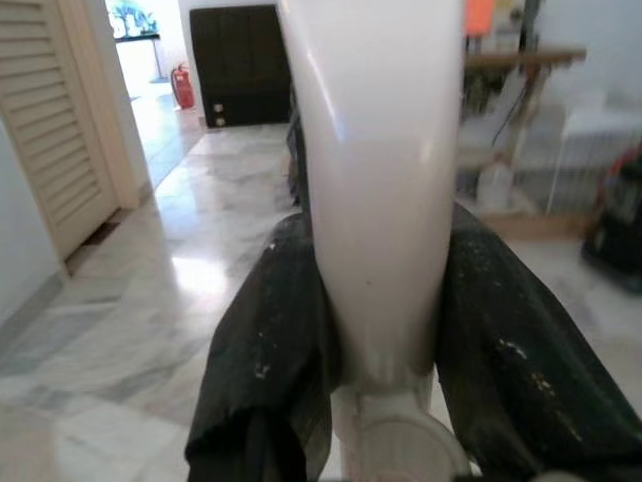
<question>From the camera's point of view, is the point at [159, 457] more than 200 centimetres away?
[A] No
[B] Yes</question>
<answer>[A] No</answer>
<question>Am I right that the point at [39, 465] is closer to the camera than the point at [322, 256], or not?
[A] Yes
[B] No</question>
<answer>[B] No</answer>
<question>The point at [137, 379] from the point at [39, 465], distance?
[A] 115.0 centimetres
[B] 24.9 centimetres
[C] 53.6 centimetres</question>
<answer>[B] 24.9 centimetres</answer>
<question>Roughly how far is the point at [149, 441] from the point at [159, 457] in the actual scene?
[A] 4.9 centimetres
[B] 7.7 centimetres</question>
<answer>[A] 4.9 centimetres</answer>
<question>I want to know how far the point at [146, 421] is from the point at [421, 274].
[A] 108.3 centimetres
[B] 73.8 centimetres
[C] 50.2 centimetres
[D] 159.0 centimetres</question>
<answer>[A] 108.3 centimetres</answer>
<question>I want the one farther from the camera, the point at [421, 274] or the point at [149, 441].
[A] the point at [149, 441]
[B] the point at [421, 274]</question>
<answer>[A] the point at [149, 441]</answer>
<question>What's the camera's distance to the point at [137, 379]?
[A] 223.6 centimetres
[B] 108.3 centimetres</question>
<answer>[B] 108.3 centimetres</answer>
